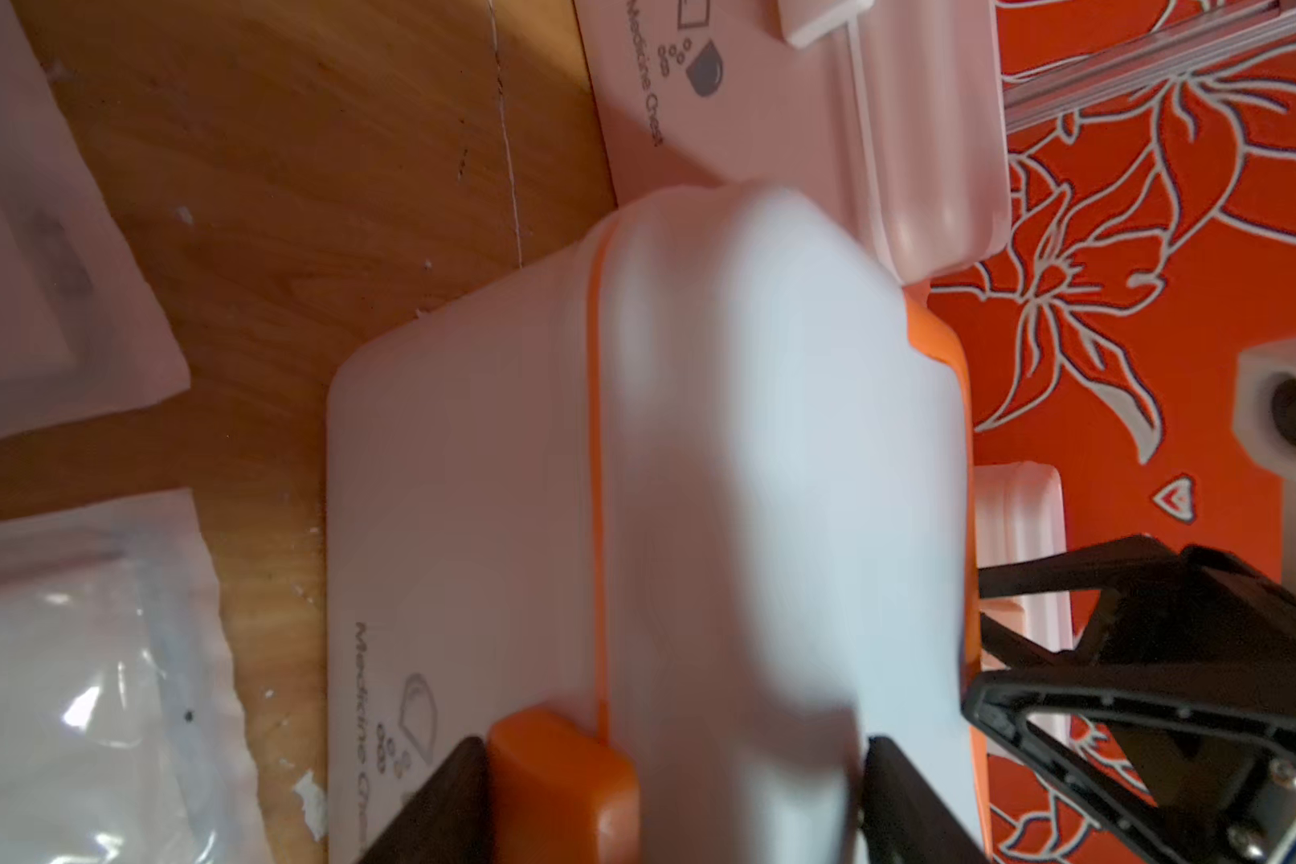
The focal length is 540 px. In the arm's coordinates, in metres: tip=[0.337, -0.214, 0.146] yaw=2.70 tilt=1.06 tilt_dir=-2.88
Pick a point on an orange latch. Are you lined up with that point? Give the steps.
Orange latch: at (564, 827)
Spot straight below the gripper: (686, 764)
Offset right in the image ≈ -0.026 m
Offset up in the image ≈ -0.001 m
Image right, in the arm's axes = (cos(yaw), sin(yaw)) = (cos(2.70), sin(2.70)) = (-0.904, 0.427)
Image up, in the arm's axes = (-sin(yaw), cos(yaw)) = (-0.427, -0.904)
Move = offset right * image right + offset up * image up = -0.026 * (-0.904, 0.427) + (-0.001) * (-0.427, -0.904) = (0.024, -0.010) m
Goal = tip + move = (0.337, -0.214) + (0.024, -0.010) = (0.361, -0.224) m
Length of the move = sqrt(0.024^2 + (-0.010)^2) = 0.026 m
Lined up (within 0.02 m)? 0.026 >= 0.02, so no
